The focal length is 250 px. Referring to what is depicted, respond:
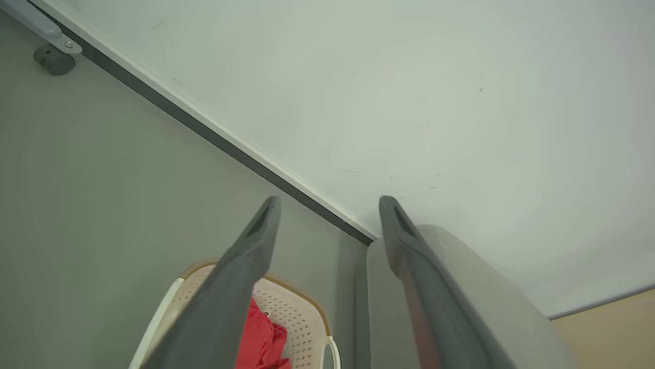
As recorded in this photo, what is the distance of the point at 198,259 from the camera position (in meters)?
0.524

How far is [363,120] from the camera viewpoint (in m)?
0.636

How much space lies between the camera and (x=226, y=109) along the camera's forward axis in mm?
634

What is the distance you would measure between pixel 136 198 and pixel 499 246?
1144 millimetres

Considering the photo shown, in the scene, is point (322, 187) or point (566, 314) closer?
point (322, 187)

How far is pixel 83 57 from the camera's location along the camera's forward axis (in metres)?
0.551

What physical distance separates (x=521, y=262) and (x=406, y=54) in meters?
0.959

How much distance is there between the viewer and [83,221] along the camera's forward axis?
0.410m

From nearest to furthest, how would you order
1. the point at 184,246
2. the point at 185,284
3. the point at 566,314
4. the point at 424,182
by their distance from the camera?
the point at 185,284
the point at 184,246
the point at 424,182
the point at 566,314

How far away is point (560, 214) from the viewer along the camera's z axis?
2.652 ft

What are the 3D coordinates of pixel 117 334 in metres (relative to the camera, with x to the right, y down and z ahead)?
(-0.330, 0.216, 0.367)

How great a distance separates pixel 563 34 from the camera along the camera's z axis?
0.482 m

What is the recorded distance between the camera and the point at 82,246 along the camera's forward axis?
1.286 ft

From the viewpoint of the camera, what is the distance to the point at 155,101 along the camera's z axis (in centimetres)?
62.5

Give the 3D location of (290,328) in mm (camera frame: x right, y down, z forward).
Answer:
(-80, 279, 517)

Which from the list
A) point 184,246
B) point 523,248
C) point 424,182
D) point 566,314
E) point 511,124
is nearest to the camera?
point 184,246

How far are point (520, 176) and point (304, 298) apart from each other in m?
0.708

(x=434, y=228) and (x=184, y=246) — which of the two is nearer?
(x=184, y=246)

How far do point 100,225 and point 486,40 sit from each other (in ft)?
2.740

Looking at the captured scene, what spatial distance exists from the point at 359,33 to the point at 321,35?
8.0cm

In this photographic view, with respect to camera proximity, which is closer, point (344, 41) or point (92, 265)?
point (92, 265)

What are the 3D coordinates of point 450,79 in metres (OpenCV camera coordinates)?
(0.277, -0.267, 0.559)

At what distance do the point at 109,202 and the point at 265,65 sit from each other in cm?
42.6
